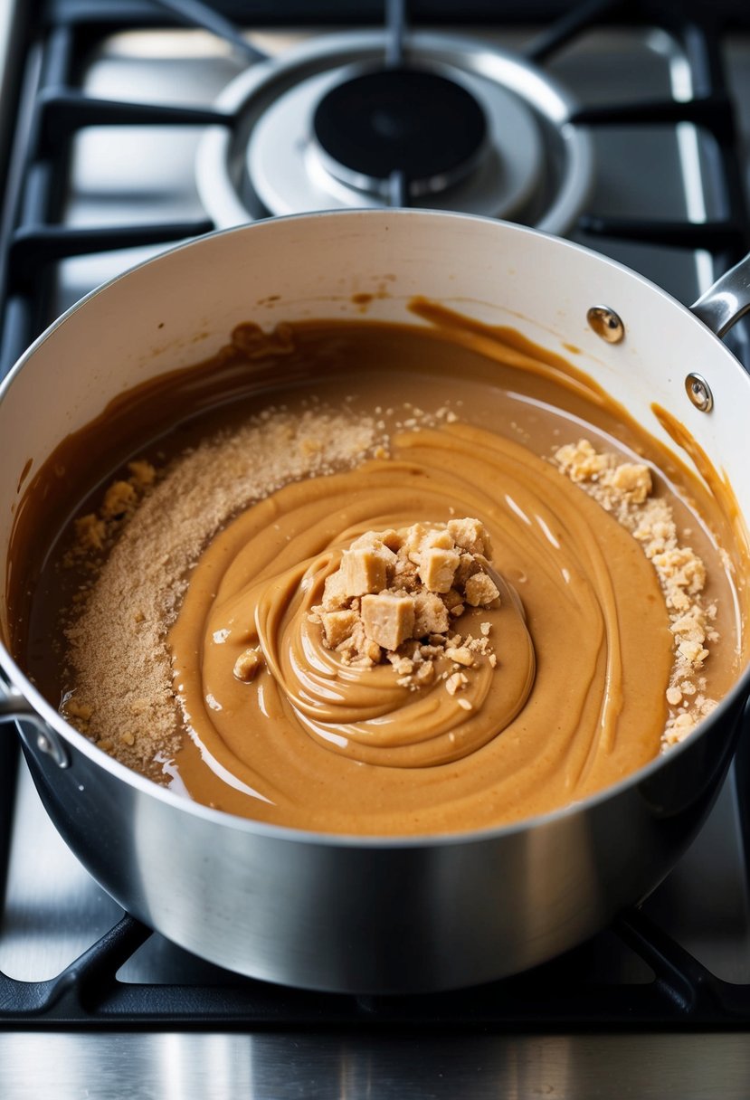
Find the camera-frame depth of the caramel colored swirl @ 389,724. 0.548 meters
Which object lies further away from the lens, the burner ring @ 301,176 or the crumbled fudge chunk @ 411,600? the burner ring
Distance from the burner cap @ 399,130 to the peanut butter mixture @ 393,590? 0.193 meters
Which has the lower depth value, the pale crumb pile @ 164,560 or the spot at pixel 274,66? the pale crumb pile @ 164,560
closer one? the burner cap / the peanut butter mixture the peanut butter mixture
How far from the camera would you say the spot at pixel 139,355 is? 0.620 meters
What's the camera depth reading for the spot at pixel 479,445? 0.629 meters
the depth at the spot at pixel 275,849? 0.453 meters
